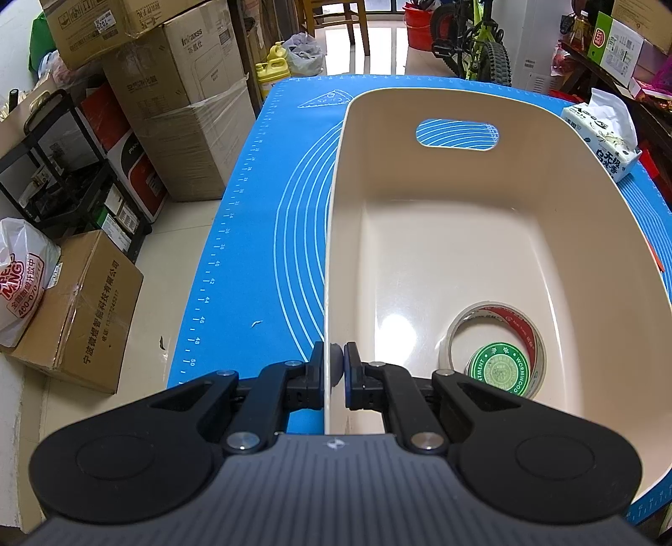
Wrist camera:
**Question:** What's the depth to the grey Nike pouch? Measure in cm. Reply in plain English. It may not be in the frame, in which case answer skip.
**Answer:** skip

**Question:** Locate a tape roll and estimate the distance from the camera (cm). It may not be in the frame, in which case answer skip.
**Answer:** (537, 350), 19cm

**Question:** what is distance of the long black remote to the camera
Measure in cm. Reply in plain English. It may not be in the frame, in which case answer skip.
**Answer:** skip

